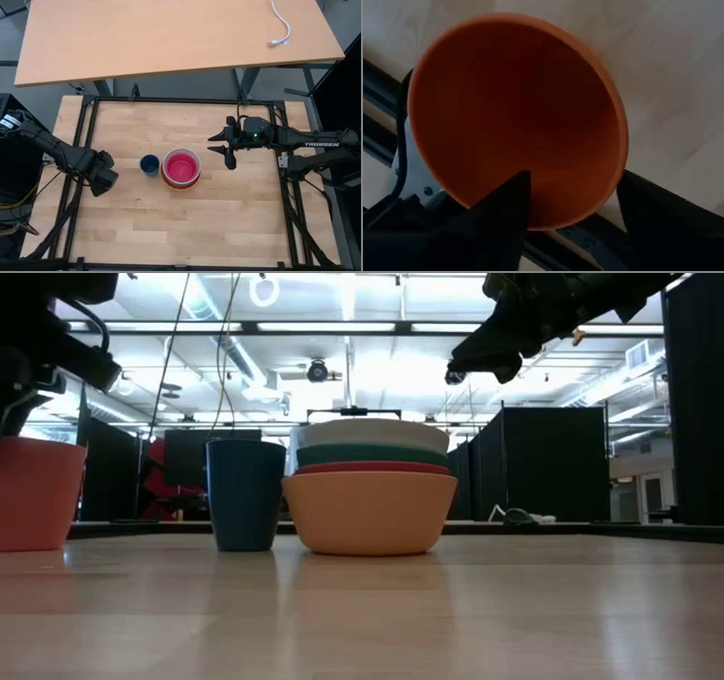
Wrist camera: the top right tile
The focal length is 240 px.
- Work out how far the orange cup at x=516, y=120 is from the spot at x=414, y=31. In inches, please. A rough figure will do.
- 5 in
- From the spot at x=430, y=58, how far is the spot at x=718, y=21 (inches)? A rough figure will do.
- 6 in
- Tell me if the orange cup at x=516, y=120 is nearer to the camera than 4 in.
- nope
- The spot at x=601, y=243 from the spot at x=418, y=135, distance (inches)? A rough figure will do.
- 7 in
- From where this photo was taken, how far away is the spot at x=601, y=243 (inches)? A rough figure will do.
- 8 in
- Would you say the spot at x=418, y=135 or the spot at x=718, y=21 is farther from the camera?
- the spot at x=718, y=21
